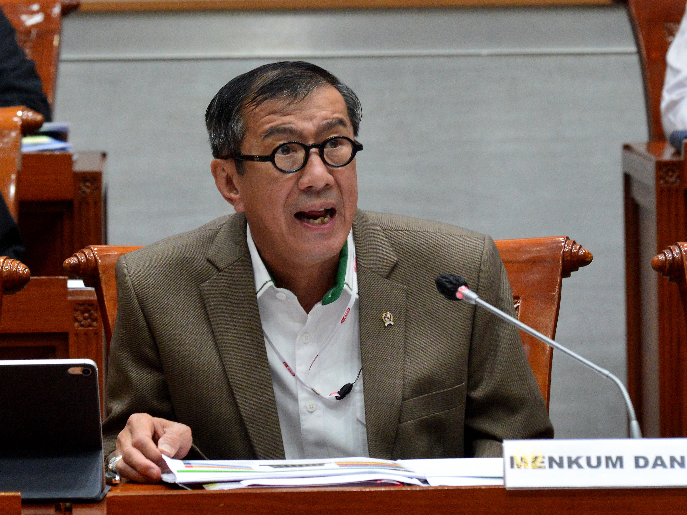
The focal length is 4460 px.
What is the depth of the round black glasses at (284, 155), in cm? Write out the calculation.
Endpoints: (224, 158), (357, 142)
Actual span ≈ 16.4 cm
Span in pixels = √((357 - 224)² + (158 - 142)²) = 134 px
Distance = focal length × actual span / span in pixels = 4460 × 16.4 / 134 = 545.9 cm
